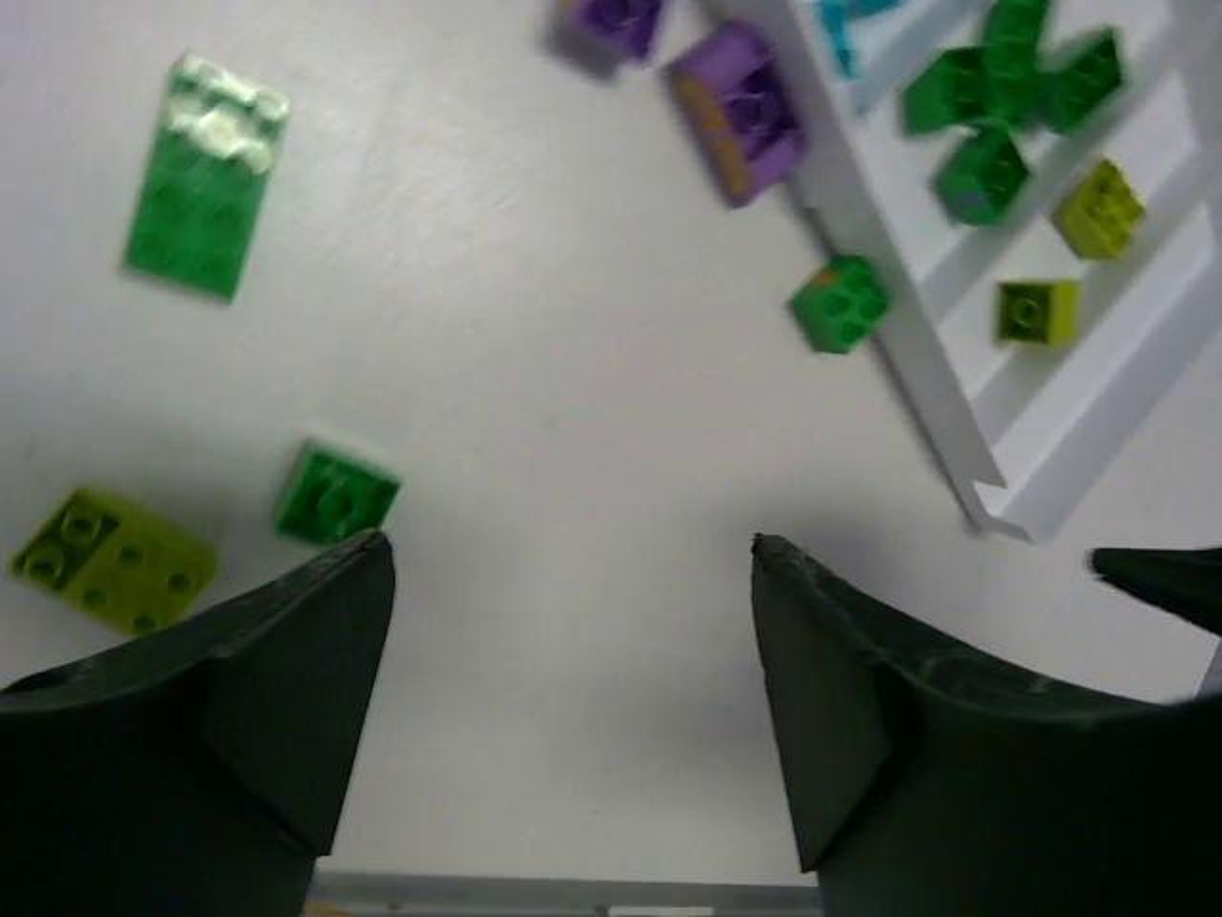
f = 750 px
If the stray green brick at <842, 304> and the yellow-green lego at <111, 558> traded places, would the yellow-green lego at <111, 558> then be on the left or right of the stray green brick at <842, 304> in the photo?
Right.
Trimming one side off the image so that the stray green brick at <842, 304> is cut out, which side goes, the right or left?
Right.
Would a student be correct in claiming the camera is closer to the stray green brick at <842, 304> than to the yellow-green lego at <111, 558>?
No.
At a constant speed, which of the yellow-green lego at <111, 558> or the stray green brick at <842, 304> would the camera reach sooner if heading straight for it?
The yellow-green lego.
